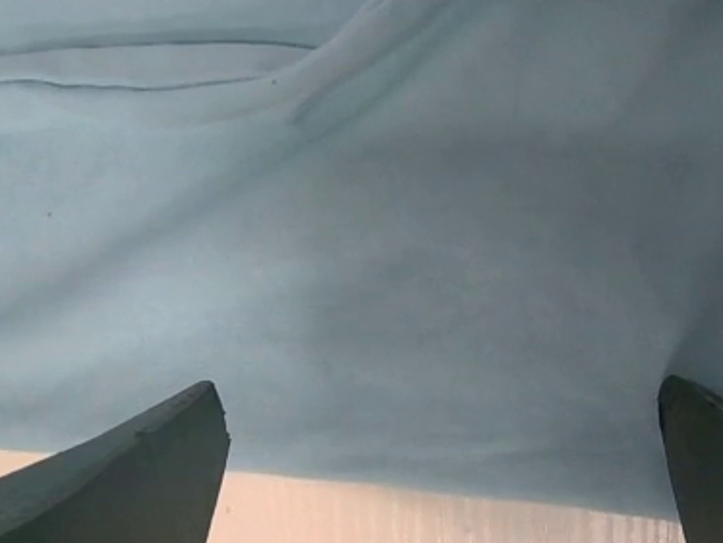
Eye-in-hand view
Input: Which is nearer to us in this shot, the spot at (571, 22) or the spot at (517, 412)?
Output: The spot at (571, 22).
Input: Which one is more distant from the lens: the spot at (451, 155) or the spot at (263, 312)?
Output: The spot at (263, 312).
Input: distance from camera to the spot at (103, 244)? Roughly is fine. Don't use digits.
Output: Twenty-one centimetres.
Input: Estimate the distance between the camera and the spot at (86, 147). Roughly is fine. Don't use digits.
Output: Twenty centimetres.
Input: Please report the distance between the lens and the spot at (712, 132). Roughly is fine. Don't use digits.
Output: Thirteen centimetres.
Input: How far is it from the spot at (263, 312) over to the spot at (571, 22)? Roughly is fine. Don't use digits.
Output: Ten centimetres.
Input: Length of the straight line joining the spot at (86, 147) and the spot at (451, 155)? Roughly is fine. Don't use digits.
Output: Ten centimetres.
